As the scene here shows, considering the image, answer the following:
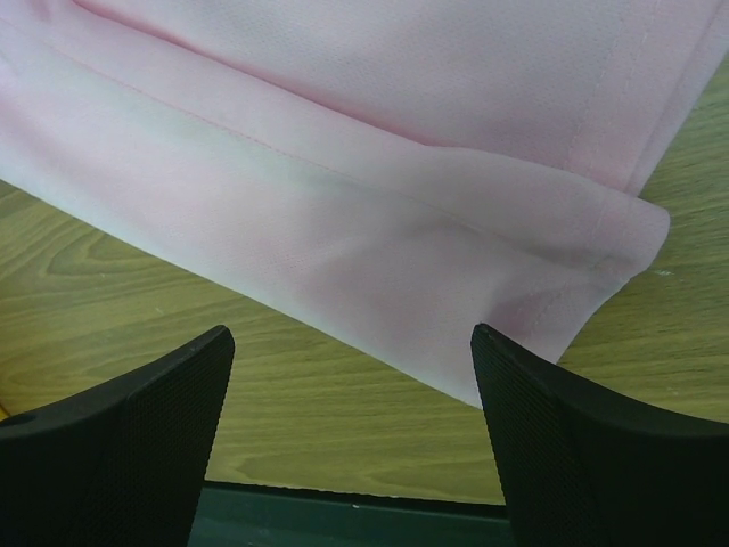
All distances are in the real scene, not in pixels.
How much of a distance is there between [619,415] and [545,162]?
3.22 inches

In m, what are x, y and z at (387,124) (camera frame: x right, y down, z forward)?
(0.006, -0.048, 0.143)

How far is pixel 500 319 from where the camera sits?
0.523 feet

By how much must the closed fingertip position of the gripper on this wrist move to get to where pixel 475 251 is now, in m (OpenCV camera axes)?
(0.043, -0.028, 0.003)

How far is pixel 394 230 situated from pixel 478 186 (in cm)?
3.6

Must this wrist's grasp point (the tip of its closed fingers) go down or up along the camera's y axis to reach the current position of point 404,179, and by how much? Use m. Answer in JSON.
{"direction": "up", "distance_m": 0.051}

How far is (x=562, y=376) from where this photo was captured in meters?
0.097

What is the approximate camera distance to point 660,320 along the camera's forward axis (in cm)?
14.5

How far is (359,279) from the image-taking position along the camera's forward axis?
0.582 feet

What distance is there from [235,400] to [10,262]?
0.162 metres

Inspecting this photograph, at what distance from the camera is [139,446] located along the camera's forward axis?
0.295 ft

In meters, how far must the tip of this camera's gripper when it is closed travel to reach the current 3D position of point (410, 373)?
0.045

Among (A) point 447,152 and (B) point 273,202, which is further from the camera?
(B) point 273,202

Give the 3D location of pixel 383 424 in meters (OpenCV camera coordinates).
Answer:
(0.008, 0.074, 0.224)

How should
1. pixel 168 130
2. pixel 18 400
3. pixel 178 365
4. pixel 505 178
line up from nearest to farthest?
pixel 178 365 → pixel 505 178 → pixel 168 130 → pixel 18 400

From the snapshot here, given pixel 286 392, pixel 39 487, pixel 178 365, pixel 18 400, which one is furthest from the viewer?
pixel 18 400

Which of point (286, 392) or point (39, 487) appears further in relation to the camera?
point (286, 392)

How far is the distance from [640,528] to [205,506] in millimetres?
375

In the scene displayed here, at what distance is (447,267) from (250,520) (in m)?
0.290

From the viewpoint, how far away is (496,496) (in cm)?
22.3

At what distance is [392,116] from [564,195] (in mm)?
57

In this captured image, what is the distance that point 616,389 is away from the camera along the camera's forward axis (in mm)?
164

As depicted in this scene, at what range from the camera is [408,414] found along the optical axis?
0.700 ft

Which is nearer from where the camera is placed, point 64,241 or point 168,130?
point 168,130

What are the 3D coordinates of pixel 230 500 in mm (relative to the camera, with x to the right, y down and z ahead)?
(-104, 171, 336)

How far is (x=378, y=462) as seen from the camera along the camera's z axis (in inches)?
9.53

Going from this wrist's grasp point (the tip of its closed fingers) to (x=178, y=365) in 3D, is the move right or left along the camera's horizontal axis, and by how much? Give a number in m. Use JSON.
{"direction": "left", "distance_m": 0.040}
